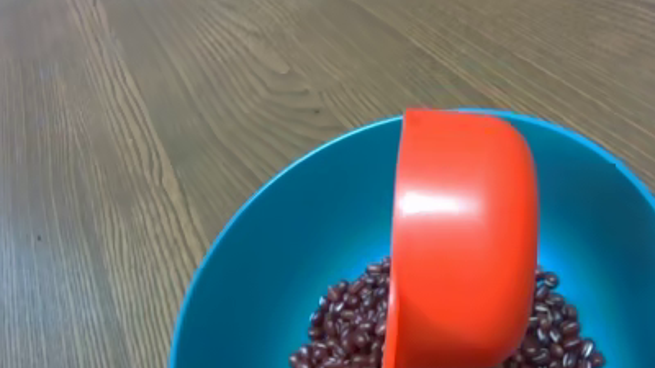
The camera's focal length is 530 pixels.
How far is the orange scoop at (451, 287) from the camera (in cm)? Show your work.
Actual size ≈ 2.9 cm
Endpoints: (391, 283), (531, 293)
Apparent size = √((531 − 391)² + (293 − 283)²) = 140 px
Distance = focal length × actual size / apparent size = 530 × 2.9 / 140 = 11.0 cm
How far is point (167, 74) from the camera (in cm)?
49.3
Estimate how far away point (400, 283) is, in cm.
10.2
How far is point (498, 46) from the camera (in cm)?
39.2
